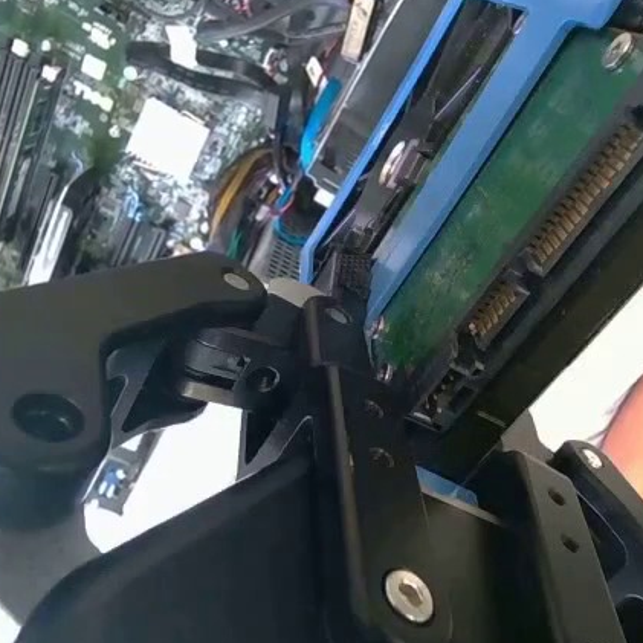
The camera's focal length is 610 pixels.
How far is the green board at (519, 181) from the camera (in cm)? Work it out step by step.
True size ≈ 6.3 cm
Endpoints: (395, 365), (601, 60)
Size in the image = √((601 − 395)² + (365 − 60)²) = 368 px
Depth = focal length × true size / size in the image = 610 × 6.3 / 368 = 10.4 cm
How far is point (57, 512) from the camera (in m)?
0.07
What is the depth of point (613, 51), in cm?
9.2
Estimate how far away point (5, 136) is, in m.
0.40
